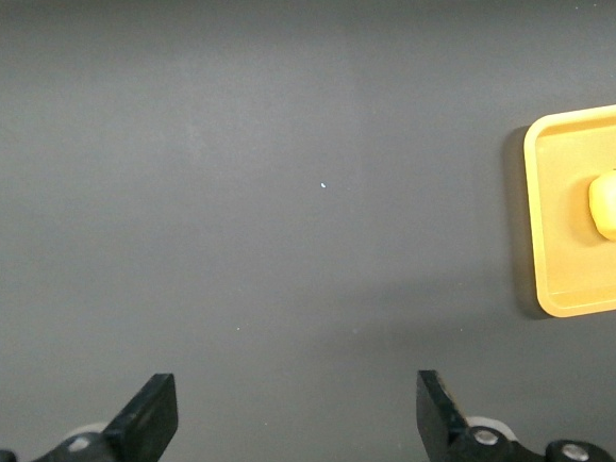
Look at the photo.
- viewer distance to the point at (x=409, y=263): 55.2 centimetres.
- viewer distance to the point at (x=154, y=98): 53.8 centimetres.
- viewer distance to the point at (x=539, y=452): 55.2 centimetres.
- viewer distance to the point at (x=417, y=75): 52.9 centimetres.
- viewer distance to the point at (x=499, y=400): 56.8 centimetres.
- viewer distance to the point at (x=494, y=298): 55.5 centimetres.
